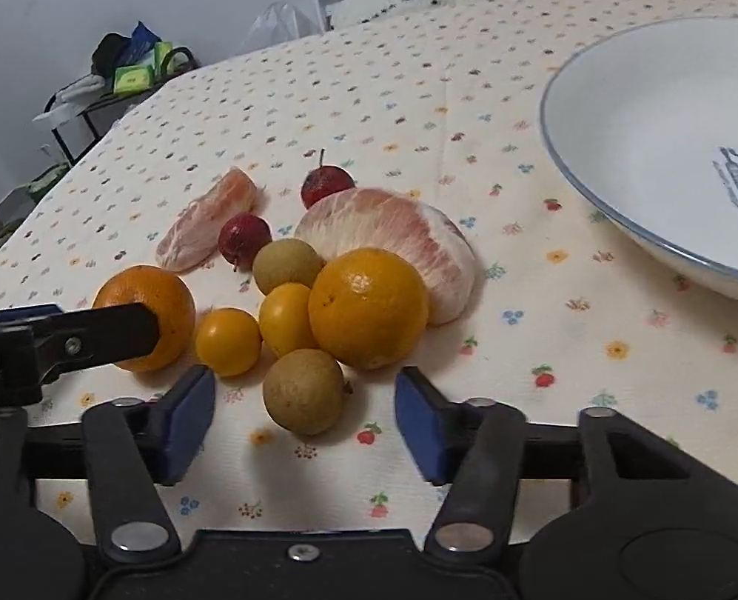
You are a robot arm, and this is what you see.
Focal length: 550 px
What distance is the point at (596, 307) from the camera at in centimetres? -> 17.8
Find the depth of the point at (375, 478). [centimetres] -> 15.7
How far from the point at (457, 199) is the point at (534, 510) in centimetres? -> 15.1
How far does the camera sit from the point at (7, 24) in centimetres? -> 172.8
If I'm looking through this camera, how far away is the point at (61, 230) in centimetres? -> 34.4
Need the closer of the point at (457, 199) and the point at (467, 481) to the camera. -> point at (467, 481)
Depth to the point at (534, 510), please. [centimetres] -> 12.8
